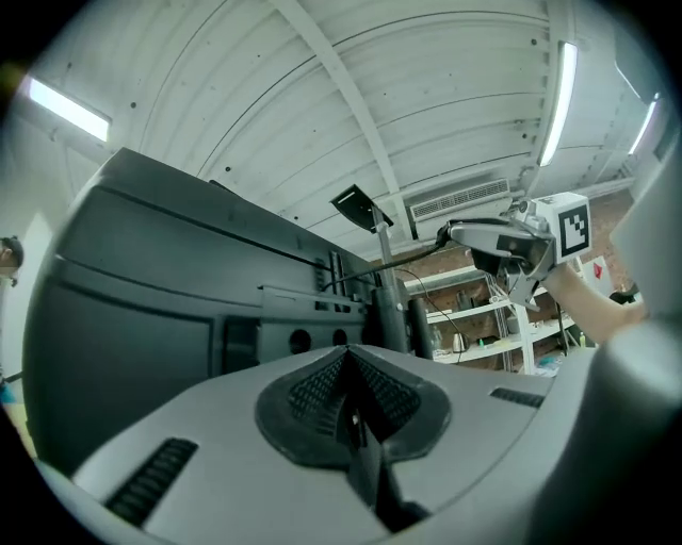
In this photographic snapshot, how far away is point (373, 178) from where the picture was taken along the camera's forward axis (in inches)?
62.27

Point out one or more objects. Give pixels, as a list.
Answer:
- thin black cable (408,260)

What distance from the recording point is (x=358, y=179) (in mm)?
1592

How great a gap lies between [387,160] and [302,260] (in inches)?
53.08

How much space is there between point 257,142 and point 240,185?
0.57m

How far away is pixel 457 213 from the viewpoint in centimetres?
173.3

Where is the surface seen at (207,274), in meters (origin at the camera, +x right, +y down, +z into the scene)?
(-0.194, 0.008, 0.188)

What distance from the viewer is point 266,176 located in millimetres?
1427

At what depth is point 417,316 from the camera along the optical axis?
1.432 feet

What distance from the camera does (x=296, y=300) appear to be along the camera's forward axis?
0.614ft

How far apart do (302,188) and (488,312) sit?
9.120 ft

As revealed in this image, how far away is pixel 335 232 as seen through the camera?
246.6 centimetres

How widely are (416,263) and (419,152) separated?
5.053 feet

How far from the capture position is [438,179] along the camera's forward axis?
1.52m

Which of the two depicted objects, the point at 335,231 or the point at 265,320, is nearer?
the point at 265,320

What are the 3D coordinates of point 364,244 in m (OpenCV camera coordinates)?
(0.368, -0.433, 2.816)

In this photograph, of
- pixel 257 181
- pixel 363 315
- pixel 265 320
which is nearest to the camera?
pixel 265 320

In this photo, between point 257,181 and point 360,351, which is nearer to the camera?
point 360,351
